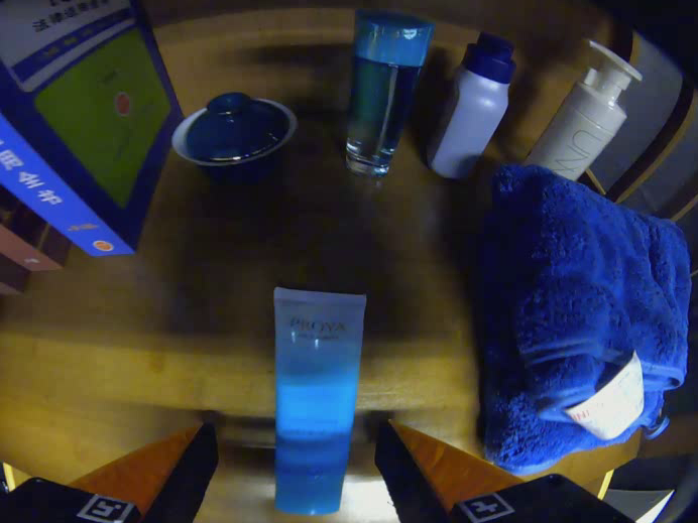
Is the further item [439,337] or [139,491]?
[439,337]

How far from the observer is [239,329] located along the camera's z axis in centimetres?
16.6

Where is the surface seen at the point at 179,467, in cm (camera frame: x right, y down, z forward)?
(-5.8, 8.2, 8.3)

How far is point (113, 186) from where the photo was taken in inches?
6.00

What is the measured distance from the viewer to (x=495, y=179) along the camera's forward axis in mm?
166

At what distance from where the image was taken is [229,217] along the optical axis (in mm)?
198

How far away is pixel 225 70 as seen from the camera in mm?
199

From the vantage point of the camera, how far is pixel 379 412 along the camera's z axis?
0.15 metres

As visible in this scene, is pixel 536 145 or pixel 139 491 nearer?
pixel 139 491

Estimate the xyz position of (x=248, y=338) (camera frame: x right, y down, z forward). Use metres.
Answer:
(-0.053, 0.046, 0.164)

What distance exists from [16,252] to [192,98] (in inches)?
7.65

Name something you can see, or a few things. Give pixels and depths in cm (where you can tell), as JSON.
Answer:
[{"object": "cosmetic tube", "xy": [316, 396], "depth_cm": 13.5}, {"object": "countertop", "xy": [99, 371], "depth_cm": 14.0}, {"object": "lidded bowl", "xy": [234, 134], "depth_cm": 16.7}, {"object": "small bottle", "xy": [472, 114], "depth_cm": 16.9}, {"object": "pump bottle", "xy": [581, 129]}, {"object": "towel", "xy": [578, 310], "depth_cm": 10.8}]

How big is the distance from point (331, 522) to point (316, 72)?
33.4 cm

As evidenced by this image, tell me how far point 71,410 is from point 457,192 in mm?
307

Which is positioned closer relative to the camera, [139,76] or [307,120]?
[139,76]

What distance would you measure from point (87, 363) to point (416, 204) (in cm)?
24.0

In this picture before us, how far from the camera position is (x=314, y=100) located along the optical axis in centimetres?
23.9

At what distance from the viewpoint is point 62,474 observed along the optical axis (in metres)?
0.10
